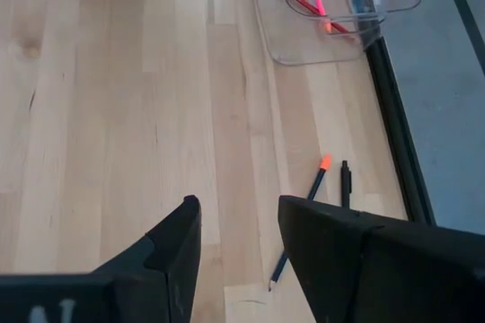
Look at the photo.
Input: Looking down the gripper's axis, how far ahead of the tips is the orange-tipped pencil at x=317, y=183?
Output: About 242 millimeters
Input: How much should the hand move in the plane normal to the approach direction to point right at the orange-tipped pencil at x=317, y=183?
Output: Right 119 millimeters; down 103 millimeters
